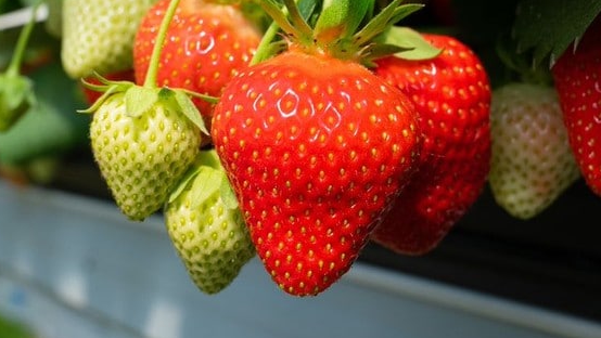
1. Can you tell if the surface at (523,166) is closer to the camera than the strawberry calyx at (345,20)?
Options: No | Yes
No
2. farther from camera: the unripe green strawberry at (207,225) or the surface at (578,323)?
Options: the surface at (578,323) | the unripe green strawberry at (207,225)
the surface at (578,323)
3. How far is the ripe red strawberry at (312,160) from where the picture was taken?
Options: 13.0 cm | 40.5 cm | 23.0 cm | 7.4 cm
23.0 cm
4. Does the gap between the lens and the surface at (487,335) exceed 20 cm?
Options: No | Yes
Yes
